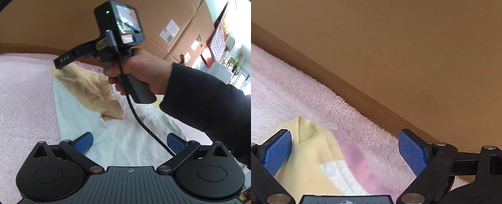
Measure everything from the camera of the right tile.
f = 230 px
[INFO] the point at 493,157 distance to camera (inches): 3.4
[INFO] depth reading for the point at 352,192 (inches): 6.0
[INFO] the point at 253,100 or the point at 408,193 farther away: point at 253,100
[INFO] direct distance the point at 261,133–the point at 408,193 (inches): 5.3
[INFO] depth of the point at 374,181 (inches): 6.5
